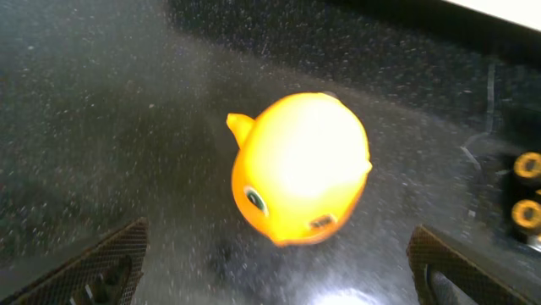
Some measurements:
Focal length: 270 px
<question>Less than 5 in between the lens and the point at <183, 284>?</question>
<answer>no</answer>
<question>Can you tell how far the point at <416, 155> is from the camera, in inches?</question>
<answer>Depth: 9.8 in.</answer>
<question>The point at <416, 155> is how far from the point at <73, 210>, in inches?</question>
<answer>Around 11.8 in.</answer>
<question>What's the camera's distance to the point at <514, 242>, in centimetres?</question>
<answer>It's 23.1 cm away.</answer>
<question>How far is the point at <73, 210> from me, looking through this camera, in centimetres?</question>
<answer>Roughly 22.4 cm from the viewpoint.</answer>
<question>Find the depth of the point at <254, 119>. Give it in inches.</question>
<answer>9.9 in.</answer>
